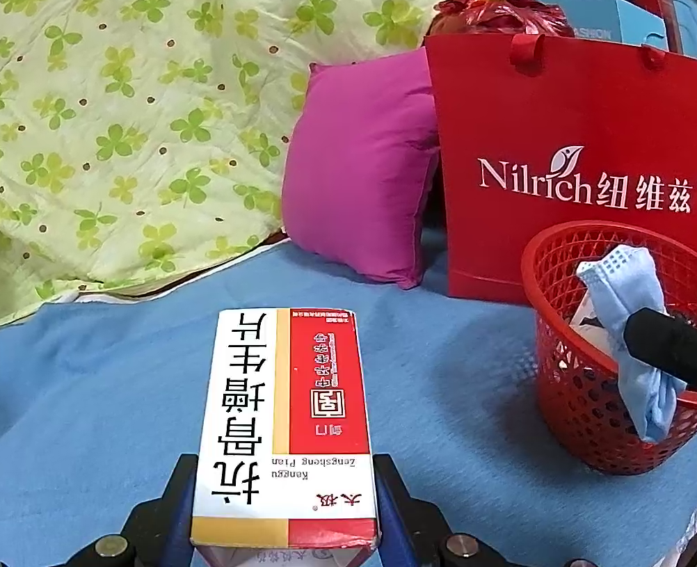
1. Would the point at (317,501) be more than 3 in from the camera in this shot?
yes
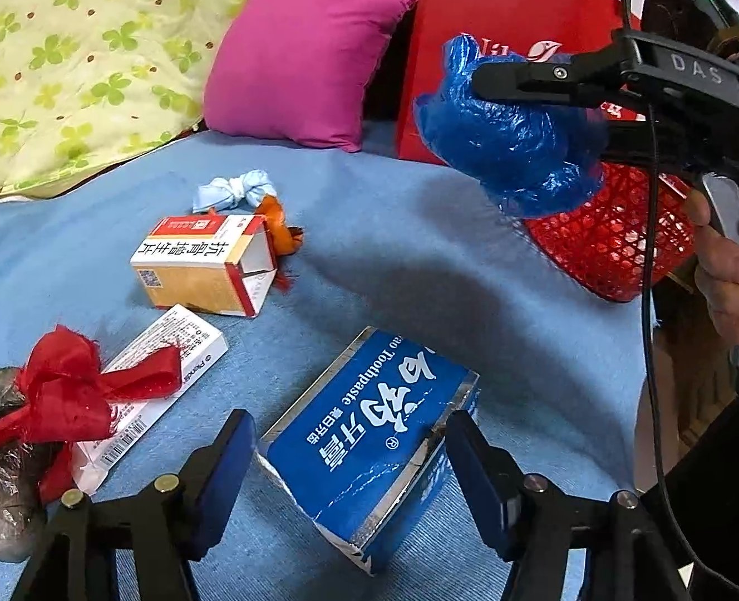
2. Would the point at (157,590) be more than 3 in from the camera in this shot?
no
